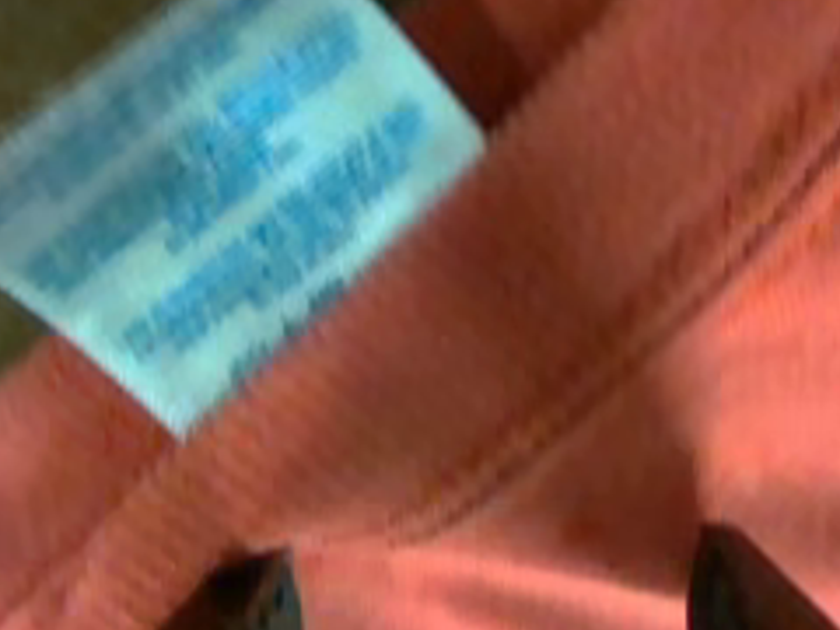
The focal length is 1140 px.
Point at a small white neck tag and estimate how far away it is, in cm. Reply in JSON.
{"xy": [197, 194], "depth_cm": 8.7}
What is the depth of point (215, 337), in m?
0.09
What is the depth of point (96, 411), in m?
0.09
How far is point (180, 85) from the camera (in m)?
0.09
